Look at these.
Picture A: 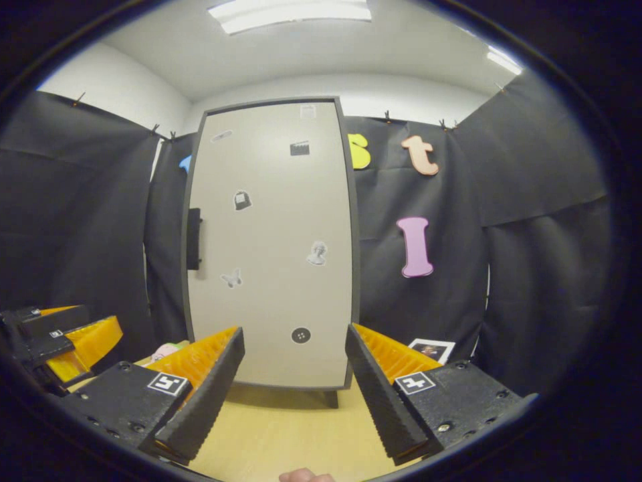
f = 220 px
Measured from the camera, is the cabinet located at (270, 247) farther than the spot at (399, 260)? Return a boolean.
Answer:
False
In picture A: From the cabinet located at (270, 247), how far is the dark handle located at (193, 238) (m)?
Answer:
0.167
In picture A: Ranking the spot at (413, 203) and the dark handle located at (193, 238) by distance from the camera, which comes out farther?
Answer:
spot at (413, 203)
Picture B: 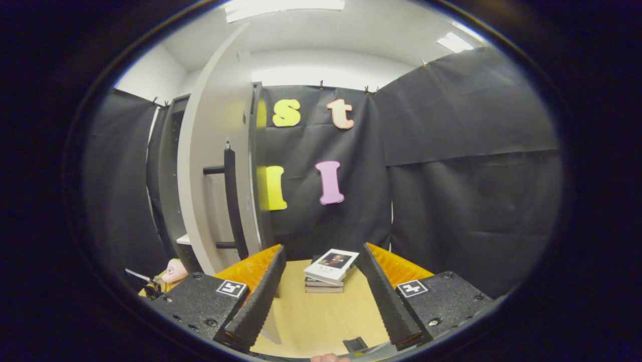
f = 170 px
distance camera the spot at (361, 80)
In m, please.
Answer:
0.311
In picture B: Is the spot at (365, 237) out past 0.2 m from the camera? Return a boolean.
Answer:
True
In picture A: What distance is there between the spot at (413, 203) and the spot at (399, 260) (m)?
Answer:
0.292
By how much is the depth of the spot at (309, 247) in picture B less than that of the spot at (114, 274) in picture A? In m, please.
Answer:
0.399
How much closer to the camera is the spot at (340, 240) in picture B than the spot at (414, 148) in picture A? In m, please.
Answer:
0.592
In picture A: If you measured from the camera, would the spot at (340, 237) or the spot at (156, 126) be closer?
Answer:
spot at (340, 237)
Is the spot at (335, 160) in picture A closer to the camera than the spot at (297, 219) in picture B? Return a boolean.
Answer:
False
